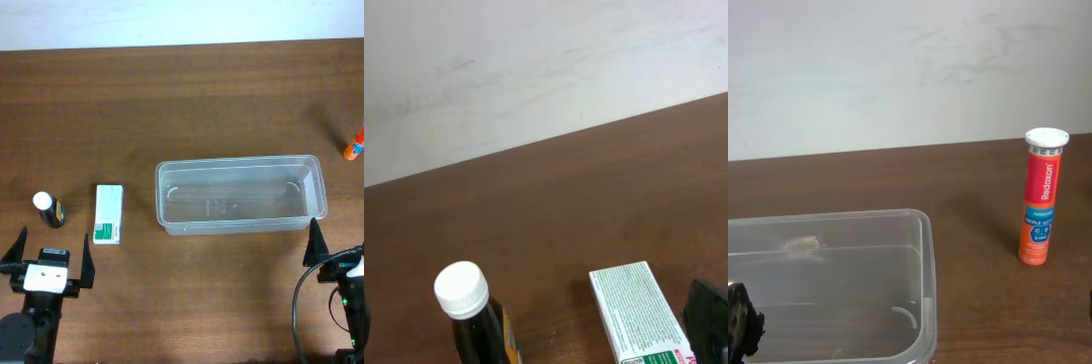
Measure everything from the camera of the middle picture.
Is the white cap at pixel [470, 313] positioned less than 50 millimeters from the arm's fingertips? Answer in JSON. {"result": false}
